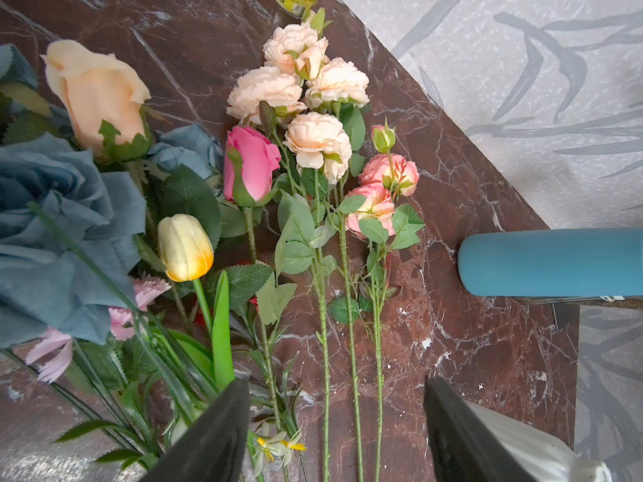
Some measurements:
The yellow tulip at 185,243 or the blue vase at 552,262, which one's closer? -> yellow tulip
